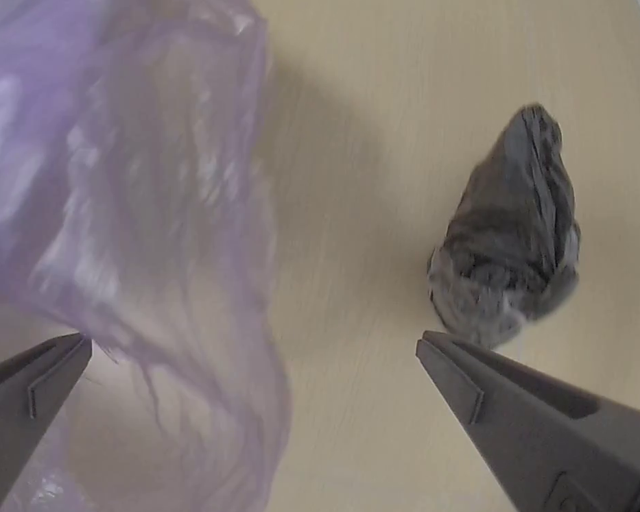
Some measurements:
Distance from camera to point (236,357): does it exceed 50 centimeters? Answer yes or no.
No

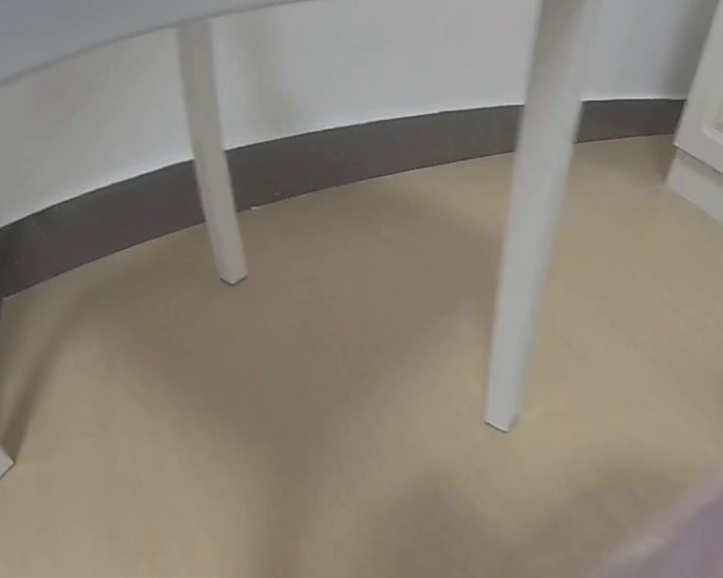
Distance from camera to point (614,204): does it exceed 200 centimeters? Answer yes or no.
No

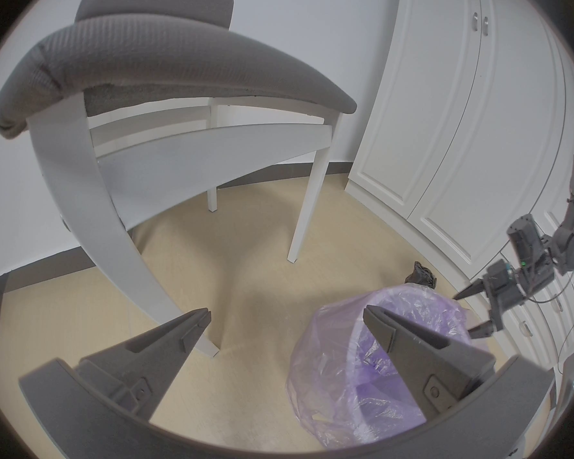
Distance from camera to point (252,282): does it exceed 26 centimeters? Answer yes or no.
Yes

